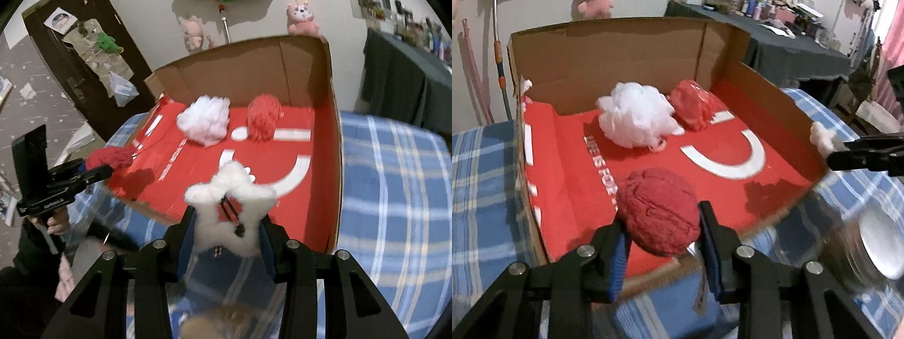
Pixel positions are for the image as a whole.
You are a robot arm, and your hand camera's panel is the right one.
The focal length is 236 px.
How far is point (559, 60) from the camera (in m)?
0.262
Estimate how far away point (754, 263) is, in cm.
6.9
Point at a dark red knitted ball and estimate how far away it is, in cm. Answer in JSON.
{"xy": [659, 216], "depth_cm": 9.2}
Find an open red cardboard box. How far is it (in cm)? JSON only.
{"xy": [572, 189], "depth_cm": 23.2}
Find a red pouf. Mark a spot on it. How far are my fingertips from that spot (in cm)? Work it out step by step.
Where the fingertips would meet: pixel (664, 209), depth ≈ 13.1 cm
Red pouf: pixel (692, 109), depth ≈ 32.9 cm
Ahead = object depth - fingertip depth = 32.9 - 13.1 = 19.8 cm
Right of the fingertips ≈ 3.9 cm
Down from the fingertips ≈ -8.9 cm
Total distance = √(ahead² + right² + down²) = √(19.8² + 3.9² + (-8.9)²) = 22.1 cm
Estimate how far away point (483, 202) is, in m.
0.200
